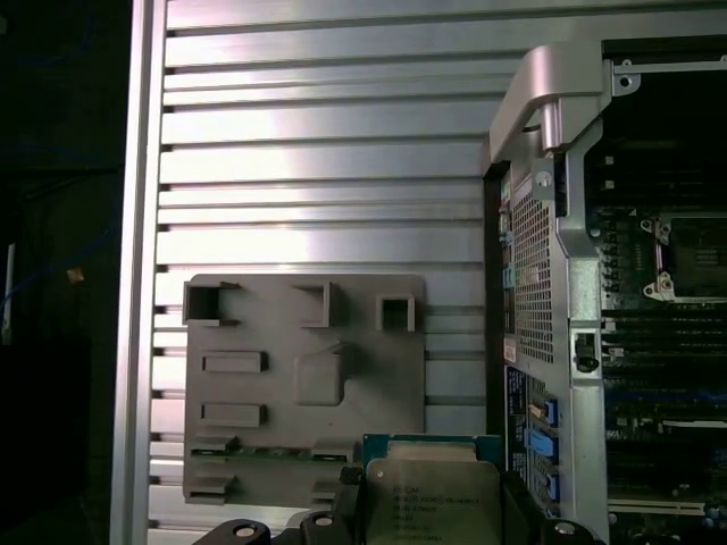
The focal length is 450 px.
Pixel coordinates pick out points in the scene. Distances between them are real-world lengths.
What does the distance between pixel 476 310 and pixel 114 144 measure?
1405 millimetres

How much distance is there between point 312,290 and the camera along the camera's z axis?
0.40m

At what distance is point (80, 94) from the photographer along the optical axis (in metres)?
1.42

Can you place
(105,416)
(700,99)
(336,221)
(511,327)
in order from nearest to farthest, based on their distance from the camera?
1. (700,99)
2. (511,327)
3. (336,221)
4. (105,416)

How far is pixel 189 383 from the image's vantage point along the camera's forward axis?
41.5 cm

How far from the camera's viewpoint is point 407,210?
414 millimetres

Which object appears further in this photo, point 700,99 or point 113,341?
point 113,341

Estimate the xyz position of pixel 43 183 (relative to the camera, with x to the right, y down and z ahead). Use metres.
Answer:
(-1.011, -0.304, 1.409)

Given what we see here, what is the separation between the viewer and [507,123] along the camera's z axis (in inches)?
11.80

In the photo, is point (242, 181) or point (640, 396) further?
point (242, 181)

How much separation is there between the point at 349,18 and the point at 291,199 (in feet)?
0.60

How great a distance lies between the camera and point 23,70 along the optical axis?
1.45 meters

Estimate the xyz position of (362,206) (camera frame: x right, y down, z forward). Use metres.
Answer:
(0.000, -0.068, 0.419)

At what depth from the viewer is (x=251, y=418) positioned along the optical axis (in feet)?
1.30

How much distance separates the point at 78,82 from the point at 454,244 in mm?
1543

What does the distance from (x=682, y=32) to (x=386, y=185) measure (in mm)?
299

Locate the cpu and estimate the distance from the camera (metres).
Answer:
[437, 502], 0.133 metres

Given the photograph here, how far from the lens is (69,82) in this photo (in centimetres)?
142.7
